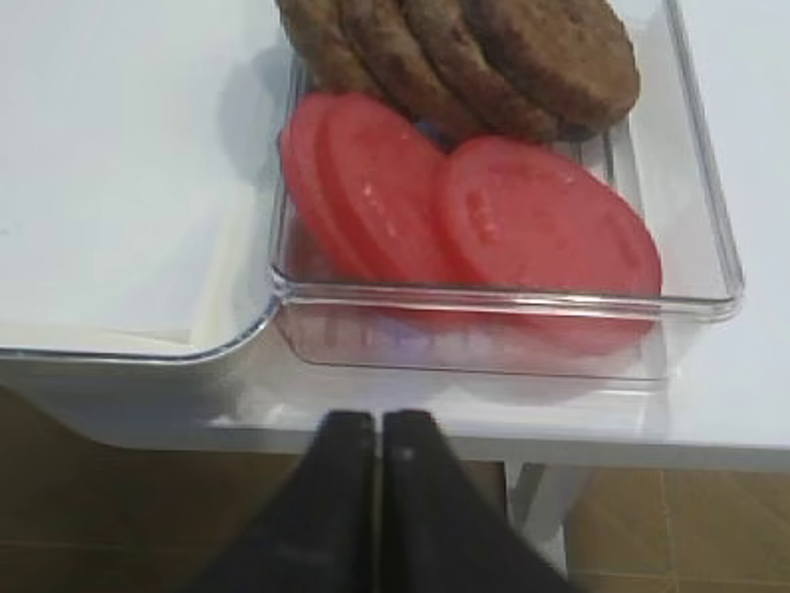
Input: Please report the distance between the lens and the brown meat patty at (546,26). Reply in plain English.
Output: 33.7 cm, roughly.
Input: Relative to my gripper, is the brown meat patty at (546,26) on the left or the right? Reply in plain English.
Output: I'm going with right.
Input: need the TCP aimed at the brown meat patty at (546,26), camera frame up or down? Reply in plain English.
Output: Up, toward the brown meat patty at (546,26).
